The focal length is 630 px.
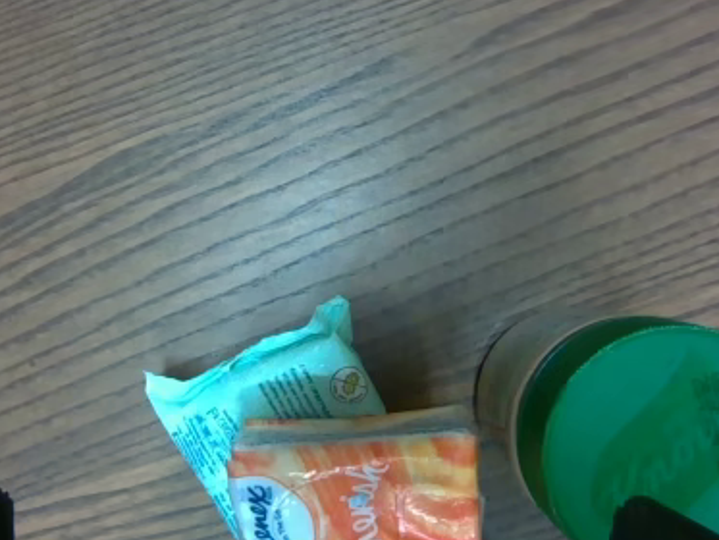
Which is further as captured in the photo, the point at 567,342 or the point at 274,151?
the point at 274,151

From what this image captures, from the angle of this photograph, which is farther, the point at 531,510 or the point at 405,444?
the point at 531,510

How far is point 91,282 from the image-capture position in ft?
0.778

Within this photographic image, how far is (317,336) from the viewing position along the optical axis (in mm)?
207

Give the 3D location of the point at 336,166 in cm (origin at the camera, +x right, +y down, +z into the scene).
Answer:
(-0.9, -3.9, 23.9)

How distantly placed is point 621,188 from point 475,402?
3.79 inches

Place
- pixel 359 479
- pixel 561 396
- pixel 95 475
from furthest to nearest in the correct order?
1. pixel 95 475
2. pixel 359 479
3. pixel 561 396

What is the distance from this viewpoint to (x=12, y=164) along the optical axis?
0.238 meters

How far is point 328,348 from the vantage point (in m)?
0.206

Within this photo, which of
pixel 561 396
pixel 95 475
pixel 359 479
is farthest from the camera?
pixel 95 475

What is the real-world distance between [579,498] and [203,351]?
14.3cm

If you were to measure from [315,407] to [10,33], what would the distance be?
7.39 inches

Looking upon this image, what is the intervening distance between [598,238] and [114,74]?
19.5cm

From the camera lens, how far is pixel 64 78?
23.9cm

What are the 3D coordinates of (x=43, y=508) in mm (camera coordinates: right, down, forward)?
(-125, 95, 235)

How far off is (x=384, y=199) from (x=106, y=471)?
151 millimetres

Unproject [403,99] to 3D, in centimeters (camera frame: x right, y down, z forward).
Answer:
(1.6, -6.4, 24.0)

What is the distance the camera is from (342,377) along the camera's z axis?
20.7 cm

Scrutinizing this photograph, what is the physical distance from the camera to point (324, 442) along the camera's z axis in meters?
0.186

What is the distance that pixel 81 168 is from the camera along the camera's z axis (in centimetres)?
23.8

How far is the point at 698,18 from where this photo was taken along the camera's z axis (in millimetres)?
242

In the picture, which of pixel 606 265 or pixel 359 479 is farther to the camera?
pixel 606 265
